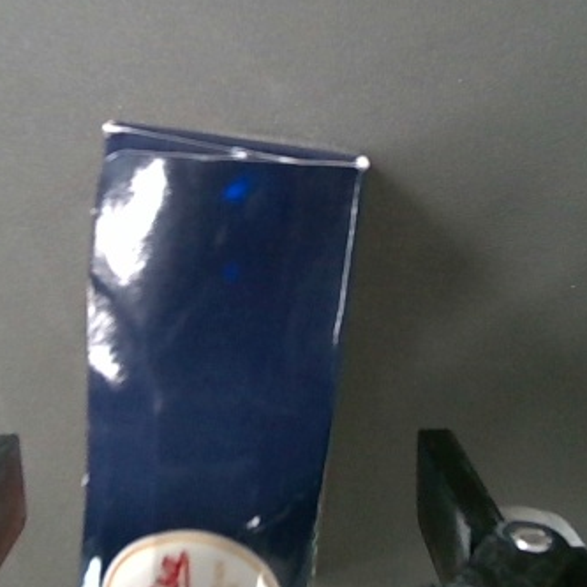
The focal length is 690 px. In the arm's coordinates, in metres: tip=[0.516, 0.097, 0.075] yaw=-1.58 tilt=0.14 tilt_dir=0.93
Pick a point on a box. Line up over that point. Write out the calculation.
Box: pixel (214, 381)
Spot straight below the gripper: (213, 432)
Gap right in the image ≈ 0.007 m
Gap up in the image ≈ 0.023 m
Image right, in the arm's axes = (cos(yaw), sin(yaw)) = (cos(-1.58), sin(-1.58)) = (-0.009, -1.000)
Image up, in the arm's axes = (-sin(yaw), cos(yaw)) = (1.000, -0.009)
Move = gap right * image right + gap up * image up = 0.007 * (-0.009, -1.000) + 0.023 * (1.000, -0.009) = (0.023, -0.007) m
Goal = tip + move = (0.516, 0.097) + (0.023, -0.007) = (0.539, 0.090) m
Distance to move = sqrt(0.023^2 + (-0.007)^2) = 0.024 m
Lined up already (within 0.02 m)? 0.024 >= 0.02, so no
